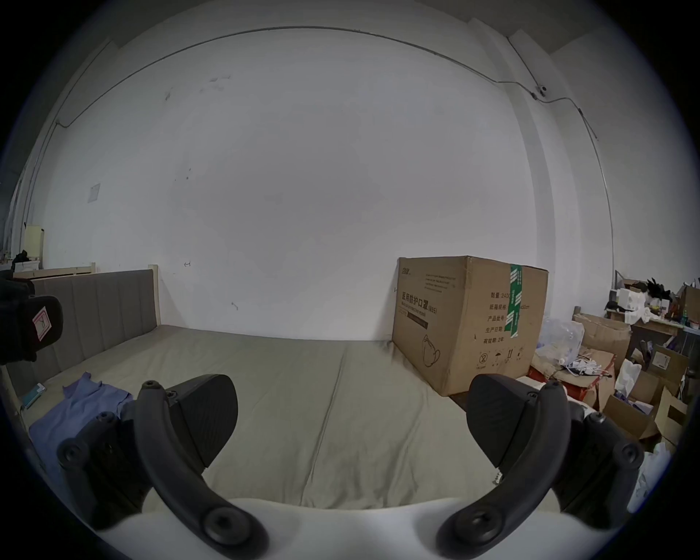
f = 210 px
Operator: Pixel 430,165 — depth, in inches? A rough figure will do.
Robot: 44
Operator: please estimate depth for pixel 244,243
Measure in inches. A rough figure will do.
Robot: 41
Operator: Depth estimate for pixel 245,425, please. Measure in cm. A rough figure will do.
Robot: 40
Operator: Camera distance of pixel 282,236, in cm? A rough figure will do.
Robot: 106
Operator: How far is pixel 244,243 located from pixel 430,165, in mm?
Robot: 1217
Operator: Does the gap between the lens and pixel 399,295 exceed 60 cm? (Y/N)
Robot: Y
